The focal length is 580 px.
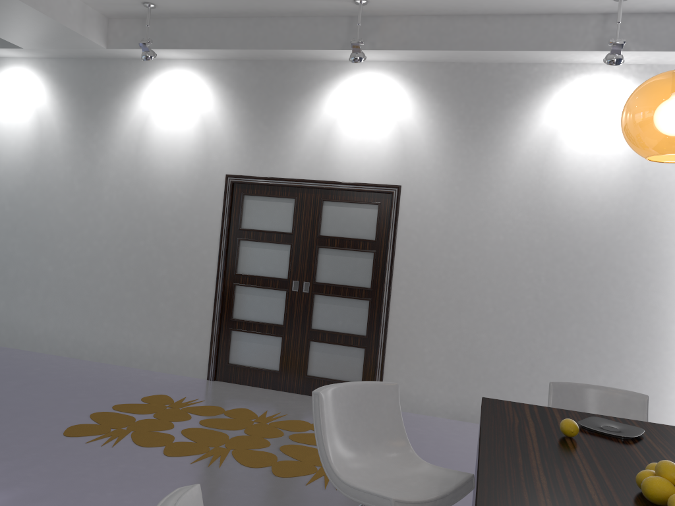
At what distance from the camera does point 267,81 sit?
225 inches

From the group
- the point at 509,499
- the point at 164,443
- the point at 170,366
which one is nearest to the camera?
the point at 509,499

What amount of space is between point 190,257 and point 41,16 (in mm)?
2506

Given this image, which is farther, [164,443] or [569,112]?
[569,112]

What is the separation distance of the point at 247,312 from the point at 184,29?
2807 mm

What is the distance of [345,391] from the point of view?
8.87 ft

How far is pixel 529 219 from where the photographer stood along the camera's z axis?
5.09 metres

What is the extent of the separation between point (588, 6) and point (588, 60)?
0.49m

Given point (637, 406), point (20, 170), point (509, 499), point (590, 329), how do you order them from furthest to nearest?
point (20, 170), point (590, 329), point (637, 406), point (509, 499)

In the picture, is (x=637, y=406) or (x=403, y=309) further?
(x=403, y=309)

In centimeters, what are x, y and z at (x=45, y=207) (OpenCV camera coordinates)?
(-317, -50, 635)

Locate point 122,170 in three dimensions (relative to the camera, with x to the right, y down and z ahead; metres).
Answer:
(-2.25, -0.86, 6.12)

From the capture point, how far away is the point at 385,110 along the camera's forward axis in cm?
543

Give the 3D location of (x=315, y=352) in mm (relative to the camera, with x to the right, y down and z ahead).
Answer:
(-211, 950, 5596)

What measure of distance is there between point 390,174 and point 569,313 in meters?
1.98

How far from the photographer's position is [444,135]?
5285 millimetres

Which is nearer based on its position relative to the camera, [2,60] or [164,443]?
[164,443]

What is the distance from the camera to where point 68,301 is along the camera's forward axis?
6257 millimetres

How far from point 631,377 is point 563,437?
10.1 feet

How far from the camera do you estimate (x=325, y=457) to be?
2477mm

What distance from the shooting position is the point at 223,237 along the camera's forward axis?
19.0ft

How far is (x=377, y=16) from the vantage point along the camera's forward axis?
515cm

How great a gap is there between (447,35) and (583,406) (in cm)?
326
